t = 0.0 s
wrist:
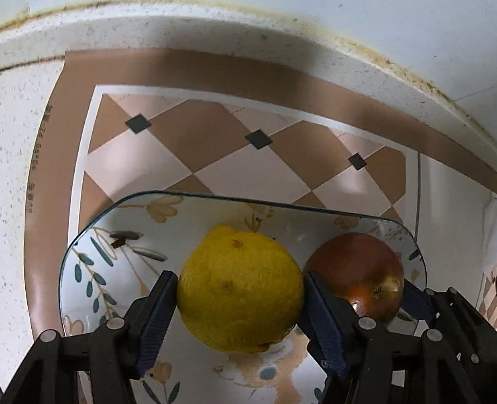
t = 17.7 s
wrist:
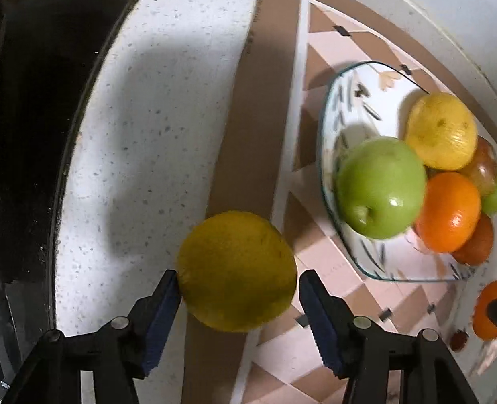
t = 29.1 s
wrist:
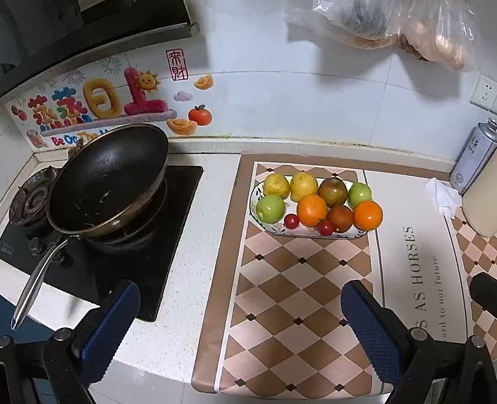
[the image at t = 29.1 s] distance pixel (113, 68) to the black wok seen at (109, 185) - 0.30 m
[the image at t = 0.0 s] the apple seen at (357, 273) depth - 0.11 m
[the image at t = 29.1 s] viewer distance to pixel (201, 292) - 0.43 m
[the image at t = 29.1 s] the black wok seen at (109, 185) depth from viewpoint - 0.53 m
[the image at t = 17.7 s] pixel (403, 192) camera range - 0.11 m
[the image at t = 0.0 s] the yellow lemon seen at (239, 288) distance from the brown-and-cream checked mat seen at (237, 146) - 0.10 m
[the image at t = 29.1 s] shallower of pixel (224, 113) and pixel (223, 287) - pixel (223, 287)
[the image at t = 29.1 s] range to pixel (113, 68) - 0.48 m
